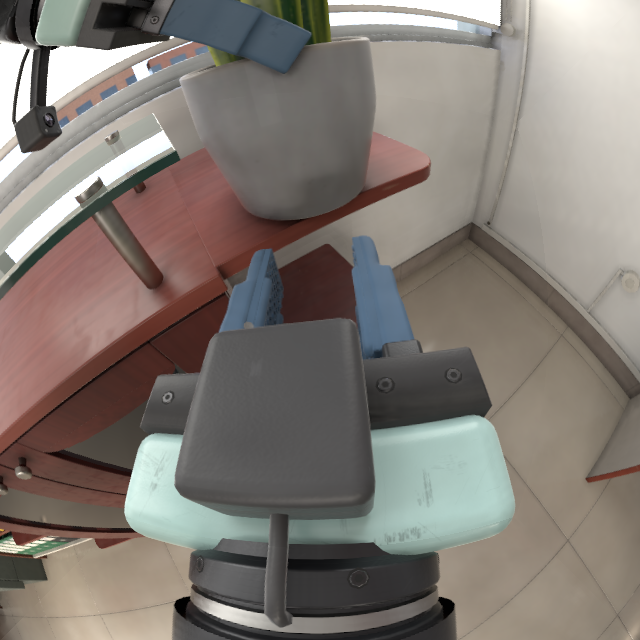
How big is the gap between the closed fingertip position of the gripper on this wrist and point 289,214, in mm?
88

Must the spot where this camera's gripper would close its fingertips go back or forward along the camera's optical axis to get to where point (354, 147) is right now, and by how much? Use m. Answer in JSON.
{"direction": "forward", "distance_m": 0.028}

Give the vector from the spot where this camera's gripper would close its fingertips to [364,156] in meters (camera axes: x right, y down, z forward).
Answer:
(0.038, -0.099, 0.048)

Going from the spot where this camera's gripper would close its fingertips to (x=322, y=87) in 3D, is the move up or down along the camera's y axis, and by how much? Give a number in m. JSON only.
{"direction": "up", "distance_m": 0.107}

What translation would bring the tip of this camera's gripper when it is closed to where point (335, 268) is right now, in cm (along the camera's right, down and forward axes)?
(3.8, -8.7, 50.1)

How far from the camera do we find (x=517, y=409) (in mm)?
854

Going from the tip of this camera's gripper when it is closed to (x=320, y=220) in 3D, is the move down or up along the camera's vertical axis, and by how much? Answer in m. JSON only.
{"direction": "up", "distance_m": 0.055}

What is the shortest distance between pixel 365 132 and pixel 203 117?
4.56 inches

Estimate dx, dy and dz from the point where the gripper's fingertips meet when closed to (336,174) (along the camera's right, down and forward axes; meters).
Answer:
(0.015, -0.076, 0.040)

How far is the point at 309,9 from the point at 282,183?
0.469 feet

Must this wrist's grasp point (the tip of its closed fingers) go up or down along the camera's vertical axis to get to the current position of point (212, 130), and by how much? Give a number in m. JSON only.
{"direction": "up", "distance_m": 0.097}

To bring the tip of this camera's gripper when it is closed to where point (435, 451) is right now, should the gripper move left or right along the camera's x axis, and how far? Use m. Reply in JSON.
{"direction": "right", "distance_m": 0.027}

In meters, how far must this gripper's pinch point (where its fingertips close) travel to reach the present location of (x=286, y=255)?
0.671

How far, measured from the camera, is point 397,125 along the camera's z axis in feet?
2.162

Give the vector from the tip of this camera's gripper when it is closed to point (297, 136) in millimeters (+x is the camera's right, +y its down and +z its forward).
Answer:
(-12, -84, 1)

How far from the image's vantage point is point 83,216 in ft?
0.423

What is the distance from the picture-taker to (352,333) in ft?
0.177

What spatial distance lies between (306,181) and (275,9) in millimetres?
134

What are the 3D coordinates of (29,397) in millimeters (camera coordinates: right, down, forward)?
(-280, 75, 172)

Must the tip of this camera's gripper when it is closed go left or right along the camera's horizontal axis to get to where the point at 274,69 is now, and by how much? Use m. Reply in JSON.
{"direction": "left", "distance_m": 0.022}
